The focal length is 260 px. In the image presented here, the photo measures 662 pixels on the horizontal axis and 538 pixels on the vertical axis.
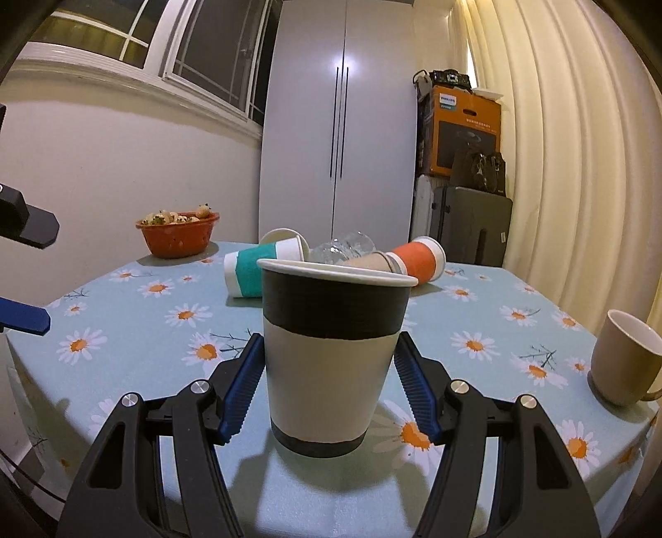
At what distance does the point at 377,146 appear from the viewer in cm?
142.5

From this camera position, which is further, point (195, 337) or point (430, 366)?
point (195, 337)

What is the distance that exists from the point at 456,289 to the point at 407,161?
1.327 metres

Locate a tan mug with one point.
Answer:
(625, 364)

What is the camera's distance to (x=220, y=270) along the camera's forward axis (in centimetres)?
38.4

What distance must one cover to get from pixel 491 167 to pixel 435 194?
0.355 metres

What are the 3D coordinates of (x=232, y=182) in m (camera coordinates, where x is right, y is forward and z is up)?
(-0.530, 1.276, 0.513)

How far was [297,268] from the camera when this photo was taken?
8.6 centimetres

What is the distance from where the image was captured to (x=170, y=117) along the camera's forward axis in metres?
0.665

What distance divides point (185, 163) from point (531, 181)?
4.909ft

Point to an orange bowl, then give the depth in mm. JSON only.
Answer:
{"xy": [178, 234], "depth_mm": 396}

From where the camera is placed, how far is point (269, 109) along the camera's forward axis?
55.21 inches

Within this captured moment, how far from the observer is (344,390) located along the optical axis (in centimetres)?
9.4

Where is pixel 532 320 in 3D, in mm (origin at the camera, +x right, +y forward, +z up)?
(286, 267, -63)

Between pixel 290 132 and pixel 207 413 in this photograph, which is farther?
pixel 290 132

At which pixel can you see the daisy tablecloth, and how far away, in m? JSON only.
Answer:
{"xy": [124, 331], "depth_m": 0.194}

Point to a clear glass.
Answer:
(348, 246)

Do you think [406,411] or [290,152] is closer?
[406,411]

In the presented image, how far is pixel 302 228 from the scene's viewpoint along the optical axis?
164.7cm

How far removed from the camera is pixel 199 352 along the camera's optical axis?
0.621 ft

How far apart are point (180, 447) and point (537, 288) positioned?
1194 millimetres
